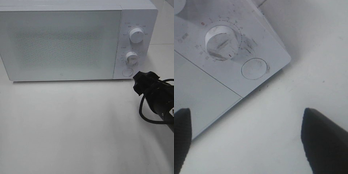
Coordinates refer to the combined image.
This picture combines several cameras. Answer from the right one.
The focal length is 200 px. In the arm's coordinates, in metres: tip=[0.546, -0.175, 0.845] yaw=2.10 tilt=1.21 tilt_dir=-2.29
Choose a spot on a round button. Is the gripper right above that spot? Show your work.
Round button: at (254, 68)
Going straight down, the gripper lands at: (322, 166)
Offset right in the image ≈ -0.044 m
Offset up in the image ≈ 0.122 m
Image right, in the arm's axes = (cos(yaw), sin(yaw)) = (cos(2.10), sin(2.10)) = (-0.505, 0.863)
Image up, in the arm's axes = (-sin(yaw), cos(yaw)) = (-0.863, -0.505)
Move = offset right × image right + offset up × image up = -0.044 × (-0.505, 0.863) + 0.122 × (-0.863, -0.505) = (-0.083, -0.100) m
Goal = tip + move = (0.546, -0.175) + (-0.083, -0.100) = (0.463, -0.275) m
Length of the move = √((-0.083)² + (-0.100)²) = 0.130 m
Lined up (within 0.02 m)? 0.130 ≥ 0.02, so no
